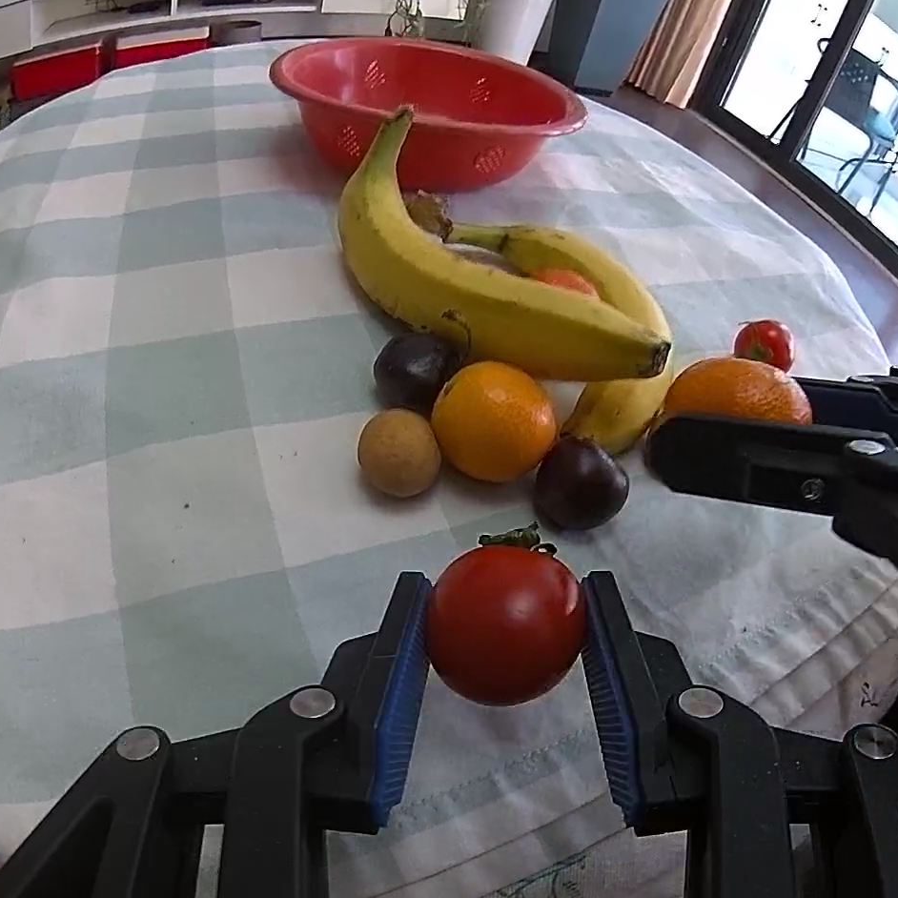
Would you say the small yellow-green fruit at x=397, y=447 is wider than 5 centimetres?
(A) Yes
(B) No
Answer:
(B) No
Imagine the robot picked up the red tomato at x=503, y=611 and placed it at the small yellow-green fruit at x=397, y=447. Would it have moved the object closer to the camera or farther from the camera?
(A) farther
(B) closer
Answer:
(A) farther
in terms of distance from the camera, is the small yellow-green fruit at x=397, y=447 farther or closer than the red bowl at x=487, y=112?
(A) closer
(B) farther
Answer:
(A) closer
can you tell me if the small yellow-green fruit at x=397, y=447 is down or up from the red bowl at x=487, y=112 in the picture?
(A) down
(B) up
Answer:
(A) down
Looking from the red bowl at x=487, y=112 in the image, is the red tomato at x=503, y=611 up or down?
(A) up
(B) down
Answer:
(B) down
